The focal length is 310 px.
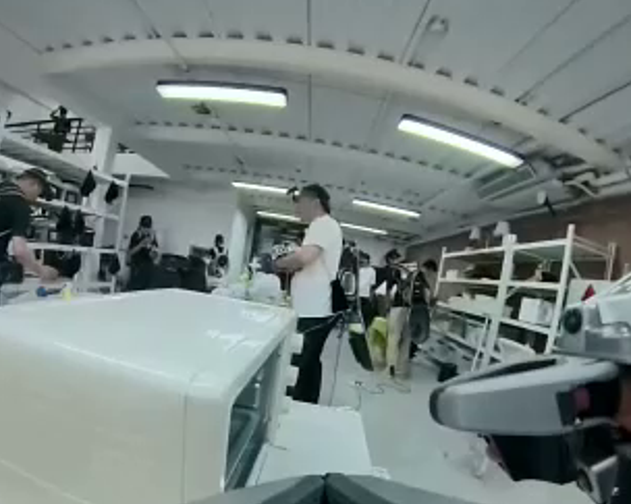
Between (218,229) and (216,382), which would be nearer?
(216,382)

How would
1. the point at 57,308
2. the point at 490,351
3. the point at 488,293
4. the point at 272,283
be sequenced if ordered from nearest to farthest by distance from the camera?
the point at 57,308 → the point at 272,283 → the point at 490,351 → the point at 488,293

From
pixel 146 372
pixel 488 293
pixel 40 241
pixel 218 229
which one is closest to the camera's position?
pixel 146 372

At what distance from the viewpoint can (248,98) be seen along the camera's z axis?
2673 mm

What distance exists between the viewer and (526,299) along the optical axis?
2854 millimetres

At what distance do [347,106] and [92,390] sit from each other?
11.520 ft

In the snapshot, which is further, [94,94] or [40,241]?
[94,94]

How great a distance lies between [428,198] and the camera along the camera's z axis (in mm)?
4950

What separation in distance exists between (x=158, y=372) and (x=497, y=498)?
6.883 ft

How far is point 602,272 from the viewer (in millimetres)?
2505

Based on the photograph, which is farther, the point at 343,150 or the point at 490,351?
the point at 343,150

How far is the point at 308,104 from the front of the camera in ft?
10.976

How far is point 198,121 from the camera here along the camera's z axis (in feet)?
13.311

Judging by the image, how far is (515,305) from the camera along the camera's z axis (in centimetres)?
327.2

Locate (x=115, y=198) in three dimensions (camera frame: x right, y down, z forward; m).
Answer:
(-2.271, -0.701, 3.333)

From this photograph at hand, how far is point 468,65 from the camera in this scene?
7.215 feet

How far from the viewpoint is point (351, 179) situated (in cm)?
497.6

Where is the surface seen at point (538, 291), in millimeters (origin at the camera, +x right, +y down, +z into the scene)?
(2439, 328, 2981)

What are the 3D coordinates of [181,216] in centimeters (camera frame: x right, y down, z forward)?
(-209.6, -60.8, 484.0)

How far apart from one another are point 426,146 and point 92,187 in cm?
375.0

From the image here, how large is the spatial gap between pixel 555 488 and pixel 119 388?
255.5cm

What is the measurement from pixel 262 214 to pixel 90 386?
479.6 centimetres

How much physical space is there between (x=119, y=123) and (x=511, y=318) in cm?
551.7
